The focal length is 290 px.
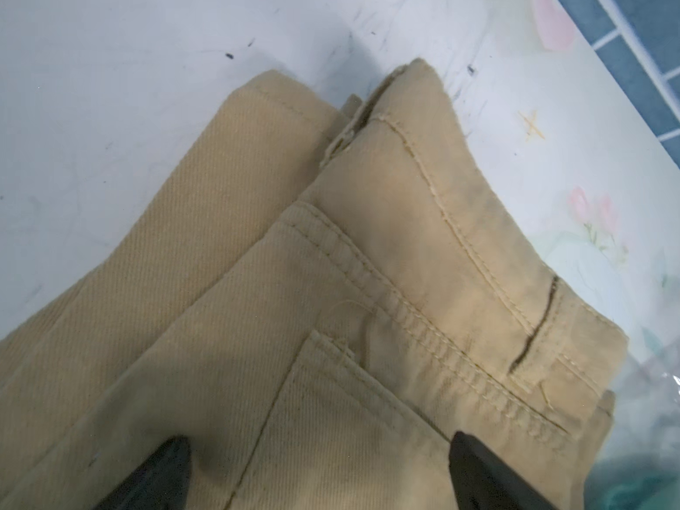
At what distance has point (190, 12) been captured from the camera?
12.7 cm

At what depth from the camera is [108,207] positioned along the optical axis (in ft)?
0.338

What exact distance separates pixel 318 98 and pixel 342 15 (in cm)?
5.5

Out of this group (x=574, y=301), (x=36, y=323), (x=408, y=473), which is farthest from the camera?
(x=574, y=301)

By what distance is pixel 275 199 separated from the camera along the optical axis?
0.122 m

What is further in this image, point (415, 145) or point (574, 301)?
point (574, 301)

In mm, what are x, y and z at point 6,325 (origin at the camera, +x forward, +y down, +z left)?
(86, 21, 108)

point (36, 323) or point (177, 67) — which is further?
point (177, 67)

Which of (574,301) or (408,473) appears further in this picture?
(574,301)

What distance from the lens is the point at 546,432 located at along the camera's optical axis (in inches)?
5.73

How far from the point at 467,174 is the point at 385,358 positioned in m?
0.092

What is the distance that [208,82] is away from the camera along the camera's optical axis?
0.126 m

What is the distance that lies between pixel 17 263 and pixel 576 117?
1.131 feet

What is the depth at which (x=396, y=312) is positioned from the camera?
0.124 metres

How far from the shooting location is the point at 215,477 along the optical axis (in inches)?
3.63

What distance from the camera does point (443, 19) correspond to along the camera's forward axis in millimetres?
195

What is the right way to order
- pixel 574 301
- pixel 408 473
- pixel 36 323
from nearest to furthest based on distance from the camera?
pixel 36 323
pixel 408 473
pixel 574 301

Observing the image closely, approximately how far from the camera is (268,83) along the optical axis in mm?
133

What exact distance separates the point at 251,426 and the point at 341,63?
0.530 ft

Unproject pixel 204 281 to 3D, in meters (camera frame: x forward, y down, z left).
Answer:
(0.107, 0.010, 0.052)

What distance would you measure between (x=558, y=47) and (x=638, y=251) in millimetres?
168

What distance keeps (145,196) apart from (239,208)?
35mm

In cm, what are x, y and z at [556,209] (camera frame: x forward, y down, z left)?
(22.2, -2.9, -15.2)
